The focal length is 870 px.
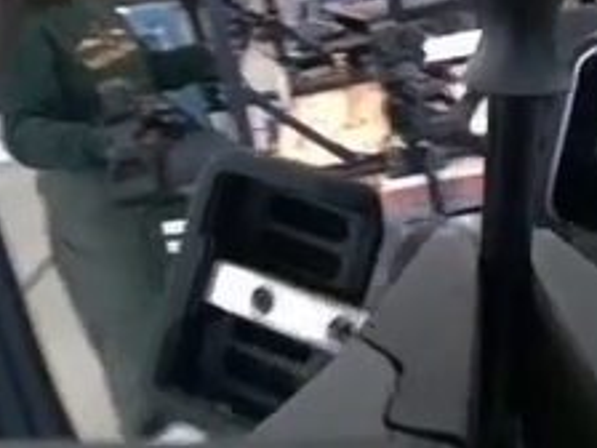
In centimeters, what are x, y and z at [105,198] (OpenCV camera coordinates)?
(-42.2, -6.2, 201.3)

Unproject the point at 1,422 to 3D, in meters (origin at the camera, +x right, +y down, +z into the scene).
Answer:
(-0.165, 0.110, 0.533)

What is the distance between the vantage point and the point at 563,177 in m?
0.193

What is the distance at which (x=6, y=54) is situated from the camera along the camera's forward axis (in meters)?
1.964

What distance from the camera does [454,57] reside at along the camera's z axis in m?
2.235

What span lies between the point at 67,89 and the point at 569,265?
6.457 feet

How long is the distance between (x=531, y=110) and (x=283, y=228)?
0.121 meters

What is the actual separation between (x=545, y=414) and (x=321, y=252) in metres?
0.120

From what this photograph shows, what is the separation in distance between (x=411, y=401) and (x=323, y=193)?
5.42 inches

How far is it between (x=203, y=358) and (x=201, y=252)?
0.081 ft

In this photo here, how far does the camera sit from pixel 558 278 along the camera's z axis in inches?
3.41

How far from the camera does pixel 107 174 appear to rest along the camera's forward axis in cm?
199.7

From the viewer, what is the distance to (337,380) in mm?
69

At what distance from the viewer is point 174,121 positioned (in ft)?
6.775

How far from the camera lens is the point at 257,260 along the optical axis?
0.210 metres

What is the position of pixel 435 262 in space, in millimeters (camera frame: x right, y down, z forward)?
(15, 4, 92)

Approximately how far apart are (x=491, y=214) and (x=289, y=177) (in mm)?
113

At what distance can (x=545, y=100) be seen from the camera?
0.089m
